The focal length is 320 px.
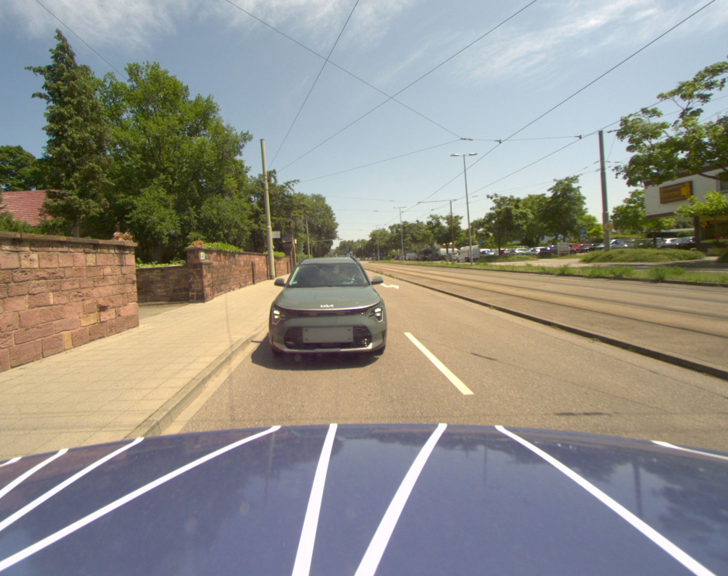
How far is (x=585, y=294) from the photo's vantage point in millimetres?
11493

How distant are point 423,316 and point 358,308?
4744 mm

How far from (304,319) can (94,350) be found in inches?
179

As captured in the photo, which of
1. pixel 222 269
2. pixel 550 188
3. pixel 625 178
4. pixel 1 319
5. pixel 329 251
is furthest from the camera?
pixel 329 251

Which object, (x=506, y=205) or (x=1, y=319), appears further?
(x=506, y=205)

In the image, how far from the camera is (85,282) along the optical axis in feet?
18.3

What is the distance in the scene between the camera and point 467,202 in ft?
95.8

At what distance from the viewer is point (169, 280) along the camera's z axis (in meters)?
11.6

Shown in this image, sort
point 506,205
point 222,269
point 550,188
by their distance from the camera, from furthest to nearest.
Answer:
point 506,205
point 550,188
point 222,269

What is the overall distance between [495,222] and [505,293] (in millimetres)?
33212

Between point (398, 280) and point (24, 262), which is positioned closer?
point (24, 262)

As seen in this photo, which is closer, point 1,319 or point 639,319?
point 1,319

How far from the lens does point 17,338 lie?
4.29 metres

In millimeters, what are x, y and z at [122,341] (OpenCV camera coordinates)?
(-5050, 1111, 6366)

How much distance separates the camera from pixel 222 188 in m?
33.3

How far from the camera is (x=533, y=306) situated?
9.82 meters

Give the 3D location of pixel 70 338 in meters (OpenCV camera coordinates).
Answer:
(-5.15, 0.89, 5.26)

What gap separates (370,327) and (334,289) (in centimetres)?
220

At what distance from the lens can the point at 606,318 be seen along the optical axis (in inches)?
310

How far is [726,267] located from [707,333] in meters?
16.9

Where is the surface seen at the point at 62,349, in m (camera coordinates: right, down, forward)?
(-5.11, 1.04, 5.09)

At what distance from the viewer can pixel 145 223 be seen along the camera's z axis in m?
24.0

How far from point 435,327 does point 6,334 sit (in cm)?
751
